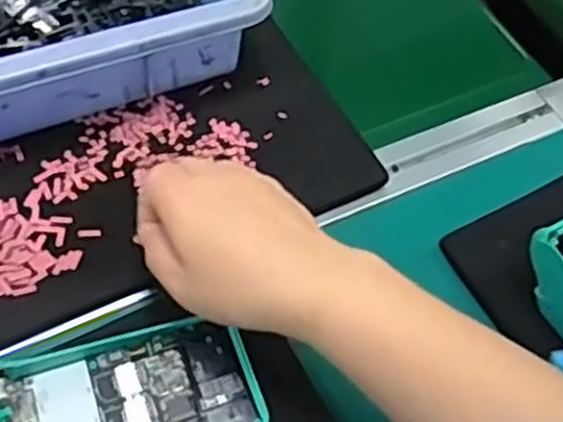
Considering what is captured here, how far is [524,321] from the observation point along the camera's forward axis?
484mm

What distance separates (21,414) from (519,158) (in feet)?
1.261

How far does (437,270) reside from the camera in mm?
522

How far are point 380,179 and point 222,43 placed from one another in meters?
0.142

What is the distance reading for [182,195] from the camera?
0.410 m

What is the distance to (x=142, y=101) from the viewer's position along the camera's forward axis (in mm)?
546

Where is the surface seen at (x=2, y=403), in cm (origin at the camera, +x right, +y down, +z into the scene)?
(-13.7, 9.4, 39.8)

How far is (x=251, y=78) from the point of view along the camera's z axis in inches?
22.39

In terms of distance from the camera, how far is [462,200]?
0.568 m

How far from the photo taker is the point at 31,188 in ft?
1.642

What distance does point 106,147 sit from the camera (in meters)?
0.523

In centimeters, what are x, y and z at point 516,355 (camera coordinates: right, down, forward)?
(10.9, 6.7, 37.6)

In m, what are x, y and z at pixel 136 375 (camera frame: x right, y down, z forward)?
(-0.078, 0.087, 0.430)

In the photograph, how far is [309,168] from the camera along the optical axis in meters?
0.538
